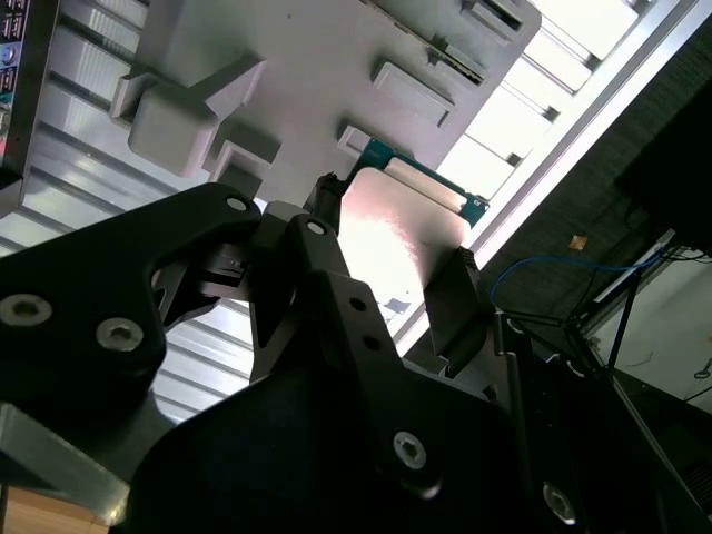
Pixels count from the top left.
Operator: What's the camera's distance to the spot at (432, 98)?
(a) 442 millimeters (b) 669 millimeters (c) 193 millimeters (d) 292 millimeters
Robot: (d) 292 millimeters
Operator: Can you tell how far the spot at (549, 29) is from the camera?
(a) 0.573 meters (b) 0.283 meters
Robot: (b) 0.283 meters
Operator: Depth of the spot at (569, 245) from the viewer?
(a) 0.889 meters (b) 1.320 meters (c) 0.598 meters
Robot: (b) 1.320 meters
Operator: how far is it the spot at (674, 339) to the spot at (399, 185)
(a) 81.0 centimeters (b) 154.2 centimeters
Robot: (b) 154.2 centimeters
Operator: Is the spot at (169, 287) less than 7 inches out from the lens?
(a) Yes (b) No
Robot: (a) Yes
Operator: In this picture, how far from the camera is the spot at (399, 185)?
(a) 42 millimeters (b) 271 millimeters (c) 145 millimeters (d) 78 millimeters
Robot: (c) 145 millimeters
